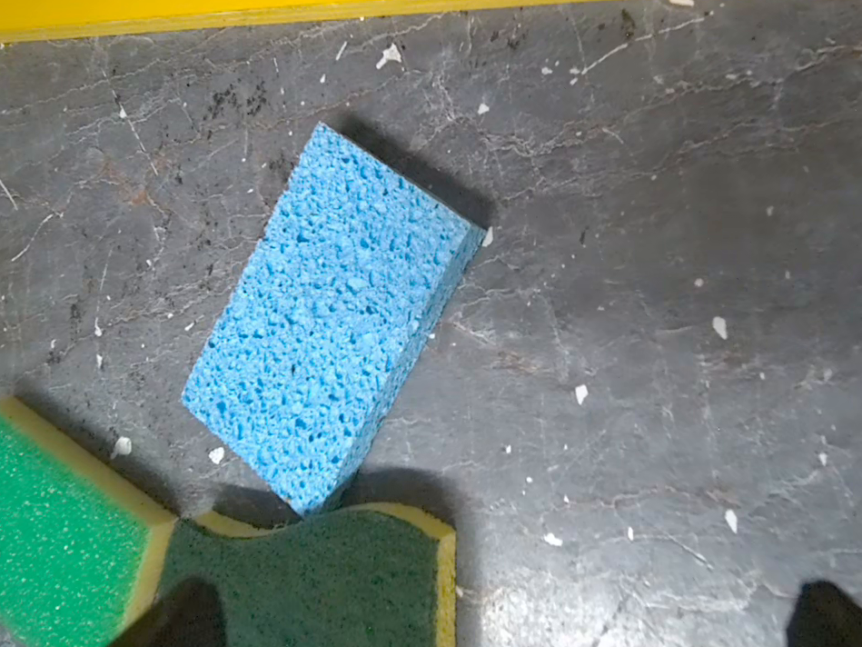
Q: Which way should the camera turn, left or right, for the bright green sponge seen at 48,535 to leave the frame before whatever is at the centre of the current view does?
A: right
Q: To slide the bright green sponge seen at 48,535 toward the centre of the photo, which side of it should I push, right or left?
A: left
